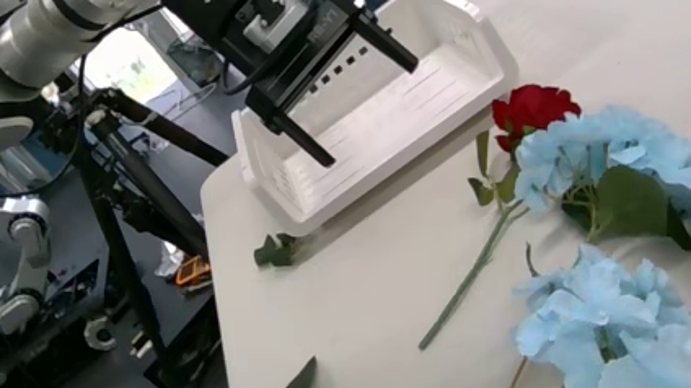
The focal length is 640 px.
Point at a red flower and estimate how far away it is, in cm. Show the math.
Position in the image: (532, 106)
Edges: (501, 128), (566, 91)
Size in the image = sqrt((566 - 501)**2 + (128 - 91)**2) = 75 px
Real size ~ 7.6 cm
Distance from the camera = focal length * real size / size in the image = 640 * 7.6 / 75 = 64.9 cm
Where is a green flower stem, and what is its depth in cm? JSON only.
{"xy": [507, 216], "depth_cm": 66.5}
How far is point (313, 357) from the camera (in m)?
0.677
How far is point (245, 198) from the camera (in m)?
1.070
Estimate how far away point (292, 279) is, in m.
0.811
